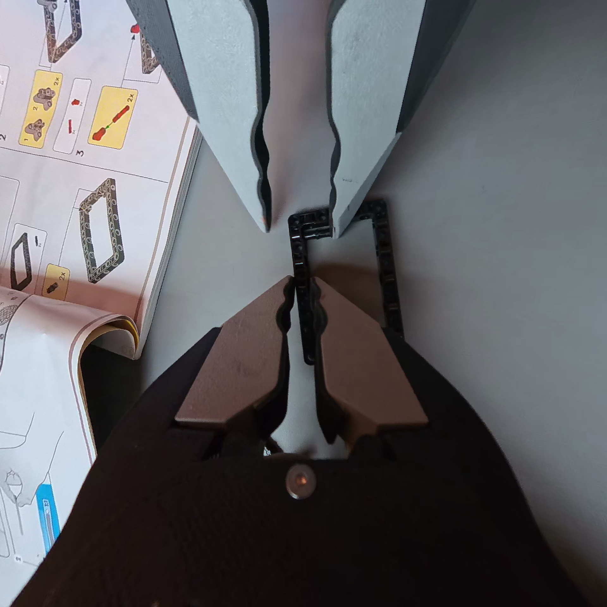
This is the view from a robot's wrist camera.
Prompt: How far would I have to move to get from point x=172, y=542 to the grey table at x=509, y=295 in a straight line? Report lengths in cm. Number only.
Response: 16.7

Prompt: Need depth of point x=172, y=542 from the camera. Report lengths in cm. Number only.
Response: 4.2

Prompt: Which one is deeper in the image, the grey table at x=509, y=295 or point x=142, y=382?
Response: point x=142, y=382

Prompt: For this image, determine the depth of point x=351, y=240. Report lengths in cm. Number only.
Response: 15.1

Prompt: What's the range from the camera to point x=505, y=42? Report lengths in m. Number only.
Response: 0.138

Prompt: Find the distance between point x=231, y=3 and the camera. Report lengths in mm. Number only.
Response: 71

